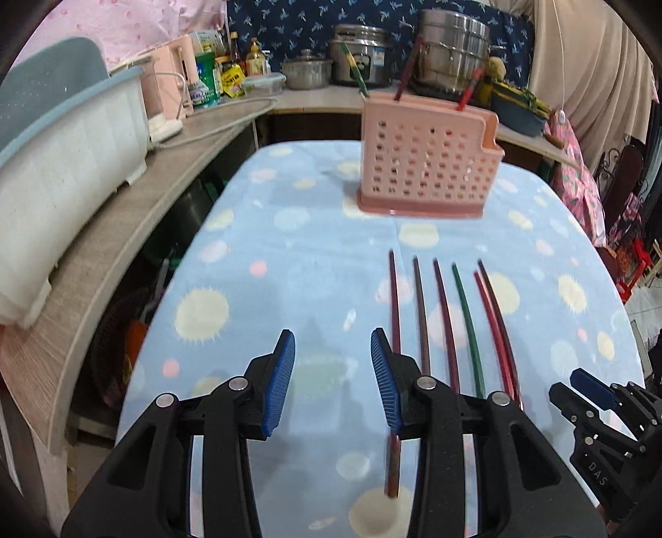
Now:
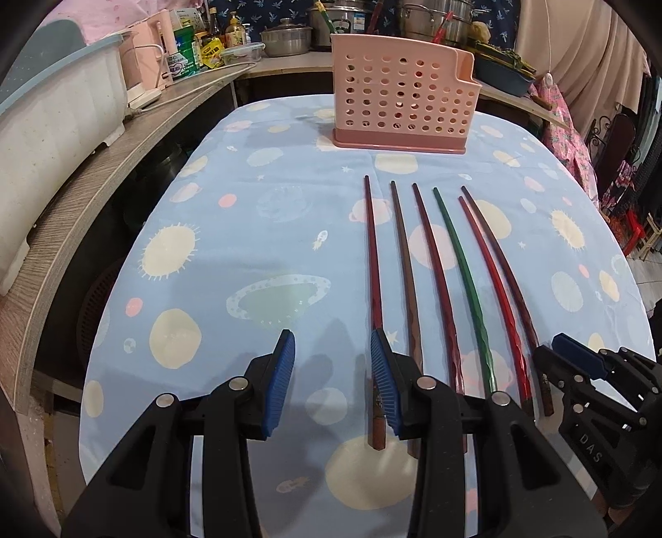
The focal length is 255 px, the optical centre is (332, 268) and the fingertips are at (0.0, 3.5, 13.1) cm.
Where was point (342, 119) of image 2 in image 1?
[369, 186]
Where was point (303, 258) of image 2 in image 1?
[334, 337]
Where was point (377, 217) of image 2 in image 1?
[400, 296]
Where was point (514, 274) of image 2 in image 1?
[518, 348]
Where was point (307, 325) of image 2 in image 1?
[336, 399]
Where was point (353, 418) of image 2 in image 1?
[373, 475]
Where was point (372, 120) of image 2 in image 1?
[398, 187]
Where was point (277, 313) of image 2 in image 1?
[311, 388]
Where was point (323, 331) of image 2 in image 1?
[350, 405]
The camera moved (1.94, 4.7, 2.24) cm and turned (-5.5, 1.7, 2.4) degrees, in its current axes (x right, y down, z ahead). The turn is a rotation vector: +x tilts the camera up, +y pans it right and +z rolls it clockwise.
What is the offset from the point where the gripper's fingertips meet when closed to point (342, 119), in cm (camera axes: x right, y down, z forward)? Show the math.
In image 1: (369, 186)
Lens distortion: too large to triangulate
Depth by eye ≈ 26.9 cm
Right of the camera ≈ 1.2 cm
Down from the camera ≈ -17.8 cm
From the fingertips = (right, down, depth) − fingertips = (1.2, -17.8, 26.9) − (0.0, 3.5, 13.1) = (1.2, -21.3, 13.8) cm
Is that point where the fingertips would close? no
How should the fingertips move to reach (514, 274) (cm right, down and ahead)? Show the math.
In image 1: (518, 348)
Lens distortion: too large to triangulate
Depth by eye ≈ 18.3 cm
Right of the camera ≈ 16.1 cm
Down from the camera ≈ 0.5 cm
From the fingertips = (right, down, depth) − fingertips = (16.1, 0.5, 18.3) − (0.0, 3.5, 13.1) = (16.1, -3.0, 5.2) cm
Is that point where the fingertips would close? no
